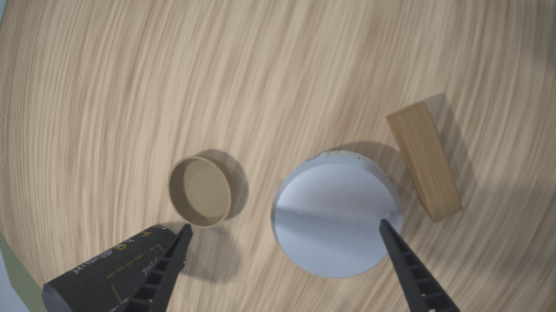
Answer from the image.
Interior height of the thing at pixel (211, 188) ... 0.6 inches
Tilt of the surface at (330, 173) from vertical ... 90 degrees
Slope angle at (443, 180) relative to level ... 0 degrees
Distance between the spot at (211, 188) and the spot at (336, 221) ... 4.2 inches
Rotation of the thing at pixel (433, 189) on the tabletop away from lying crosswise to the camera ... 63 degrees
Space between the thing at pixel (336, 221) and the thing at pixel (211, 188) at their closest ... 1.4 inches
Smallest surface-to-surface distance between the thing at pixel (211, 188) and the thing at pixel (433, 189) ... 4.7 inches
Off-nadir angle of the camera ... 17 degrees
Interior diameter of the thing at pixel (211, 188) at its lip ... 2.2 inches
